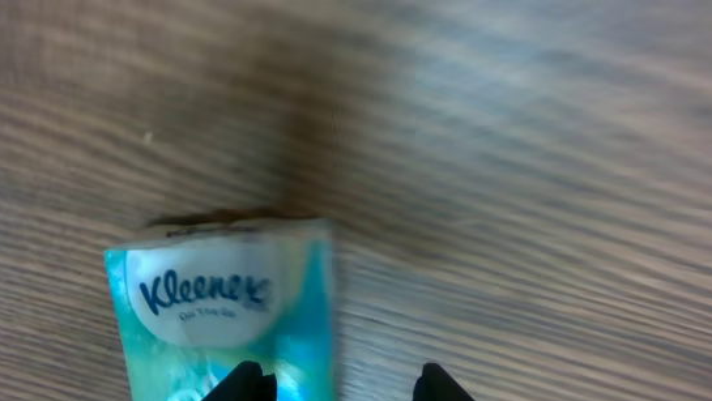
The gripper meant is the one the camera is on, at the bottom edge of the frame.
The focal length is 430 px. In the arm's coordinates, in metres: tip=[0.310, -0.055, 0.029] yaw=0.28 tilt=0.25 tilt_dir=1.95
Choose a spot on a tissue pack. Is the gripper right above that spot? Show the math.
Tissue pack: at (221, 328)
Where the gripper would land: (330, 352)
Error right in the picture ~ -0.026 m
Error up in the picture ~ 0.010 m
Picture right, in the arm's axes = (cos(yaw), sin(yaw)) = (cos(0.28), sin(0.28)) = (0.961, 0.276)
Picture up, in the arm's axes = (-sin(yaw), cos(yaw)) = (-0.276, 0.961)
Move = error right * picture right + error up * picture up = -0.026 * (0.961, 0.276) + 0.010 * (-0.276, 0.961) = (-0.028, 0.002) m
New position = tip + move = (0.310, -0.055) + (-0.028, 0.002) = (0.282, -0.053) m
Distance to move = sqrt((-0.028)**2 + 0.002**2) = 0.028 m
Lined up (within 0.02 m)? 0.028 >= 0.02, so no
